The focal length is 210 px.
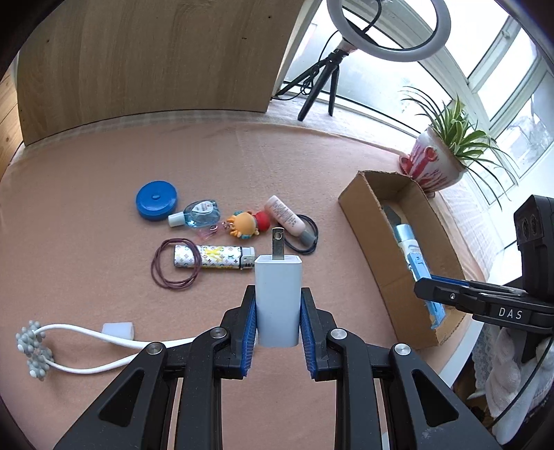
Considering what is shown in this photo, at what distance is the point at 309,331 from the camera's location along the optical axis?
82 mm

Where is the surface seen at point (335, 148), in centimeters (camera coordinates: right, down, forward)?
(11.6, -17.7, 39.6)

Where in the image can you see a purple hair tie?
(175,263)

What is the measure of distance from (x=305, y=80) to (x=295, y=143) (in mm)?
187

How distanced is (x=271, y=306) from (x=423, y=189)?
0.547 meters

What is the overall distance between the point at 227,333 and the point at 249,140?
31.0 cm

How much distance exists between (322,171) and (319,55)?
0.369 m

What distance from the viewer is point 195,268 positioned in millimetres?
188

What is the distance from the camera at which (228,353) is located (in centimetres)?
6.9

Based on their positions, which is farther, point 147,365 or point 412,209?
point 412,209

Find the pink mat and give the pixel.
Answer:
(87, 222)

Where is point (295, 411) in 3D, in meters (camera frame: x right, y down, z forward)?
(0.017, 0.171, 0.155)

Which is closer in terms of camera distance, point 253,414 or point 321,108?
point 253,414

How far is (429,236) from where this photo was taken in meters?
0.319

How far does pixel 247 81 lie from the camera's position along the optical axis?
0.316 meters

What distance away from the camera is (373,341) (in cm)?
21.9

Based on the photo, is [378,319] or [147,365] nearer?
[147,365]

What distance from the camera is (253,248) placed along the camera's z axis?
219 millimetres

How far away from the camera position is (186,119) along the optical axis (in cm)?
30.1

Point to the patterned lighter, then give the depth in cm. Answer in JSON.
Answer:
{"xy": [213, 258], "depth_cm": 19.7}
